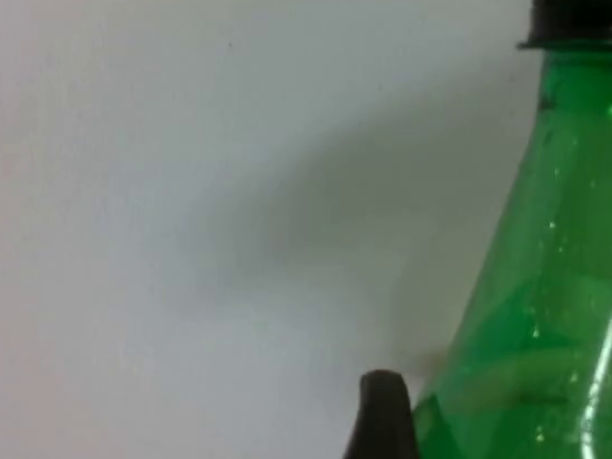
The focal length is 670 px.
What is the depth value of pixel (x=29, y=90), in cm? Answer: 12.2 cm
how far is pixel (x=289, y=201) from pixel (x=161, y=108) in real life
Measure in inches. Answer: 1.1 in
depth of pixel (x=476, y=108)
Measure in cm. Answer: 11.9 cm
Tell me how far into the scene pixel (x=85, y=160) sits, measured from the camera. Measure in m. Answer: 0.125 m
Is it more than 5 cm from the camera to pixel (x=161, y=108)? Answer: yes
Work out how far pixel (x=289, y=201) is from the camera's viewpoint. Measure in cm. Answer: 12.5 cm
